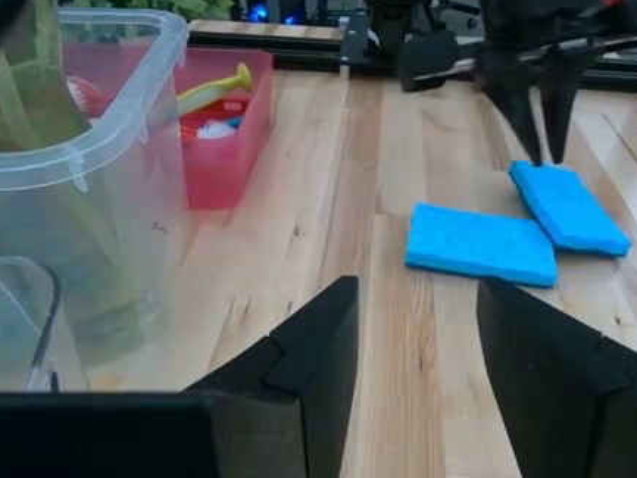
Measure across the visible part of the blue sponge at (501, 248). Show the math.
Physical size ≈ 10.3 cm
Edges: (409, 234), (553, 256)
Apparent size = √((553 − 409)² + (256 − 234)²) = 146 px
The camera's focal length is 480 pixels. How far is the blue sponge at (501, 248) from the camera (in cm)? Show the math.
Distance = focal length × physical size ÷ apparent size = 480 × 10.3 ÷ 146 = 33.9 cm
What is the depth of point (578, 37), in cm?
32.5
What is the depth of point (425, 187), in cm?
42.3
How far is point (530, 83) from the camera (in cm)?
34.0
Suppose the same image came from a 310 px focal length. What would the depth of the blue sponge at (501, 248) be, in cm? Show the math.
Distance = focal length × physical size ÷ apparent size = 310 × 10.3 ÷ 146 = 21.9 cm
